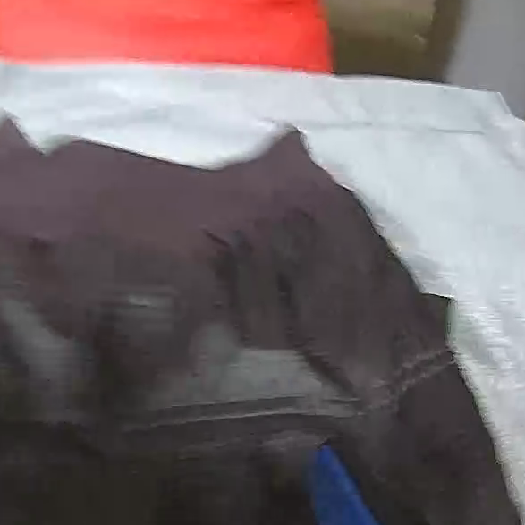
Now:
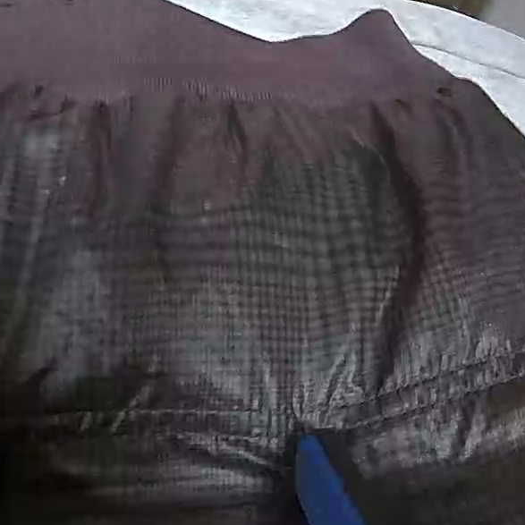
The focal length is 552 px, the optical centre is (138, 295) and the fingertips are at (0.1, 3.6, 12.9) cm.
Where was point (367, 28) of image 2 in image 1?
[277, 148]
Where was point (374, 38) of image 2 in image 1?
[282, 156]
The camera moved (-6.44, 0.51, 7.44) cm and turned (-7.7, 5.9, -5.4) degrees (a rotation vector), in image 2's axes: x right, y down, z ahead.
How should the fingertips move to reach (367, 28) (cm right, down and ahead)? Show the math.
In image 1: (277, 148)
Lens distortion: too large to triangulate
Estimated depth ≈ 22.9 cm
Right of the camera ≈ 11.1 cm
Down from the camera ≈ -13.0 cm
From the fingertips = (right, down, depth) - fingertips = (11.1, -13.0, 22.9) - (0.1, 3.6, 12.9) = (11.0, -16.6, 10.0) cm
Would the fingertips close on that exact spot? no
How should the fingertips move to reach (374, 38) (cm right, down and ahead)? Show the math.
In image 1: (282, 156)
Lens distortion: too large to triangulate
Estimated depth ≈ 22.2 cm
Right of the camera ≈ 11.1 cm
Down from the camera ≈ -12.1 cm
From the fingertips = (right, down, depth) - fingertips = (11.1, -12.1, 22.2) - (0.1, 3.6, 12.9) = (11.0, -15.7, 9.3) cm
Would the fingertips close on that exact spot? no
